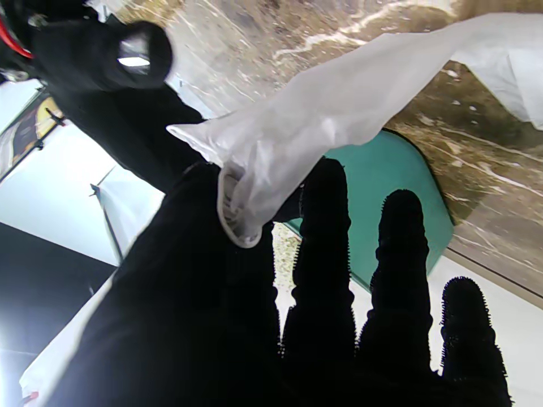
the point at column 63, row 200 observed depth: 274.2 centimeters
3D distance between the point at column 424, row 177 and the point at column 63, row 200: 306.9 centimeters
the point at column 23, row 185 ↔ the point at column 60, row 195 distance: 24.5 centimeters
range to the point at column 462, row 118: 22.6 centimeters
